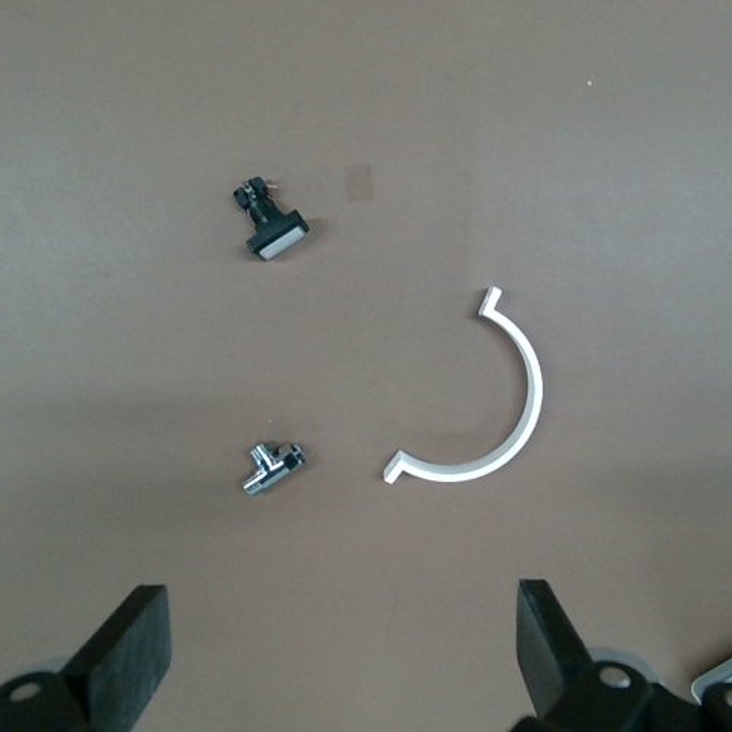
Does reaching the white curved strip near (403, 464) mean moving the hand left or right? Right
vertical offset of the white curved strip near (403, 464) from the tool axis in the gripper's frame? Down: 5.1 centimeters
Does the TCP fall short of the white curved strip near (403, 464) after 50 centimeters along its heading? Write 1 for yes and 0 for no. 0
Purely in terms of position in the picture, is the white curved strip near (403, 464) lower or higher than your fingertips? Higher
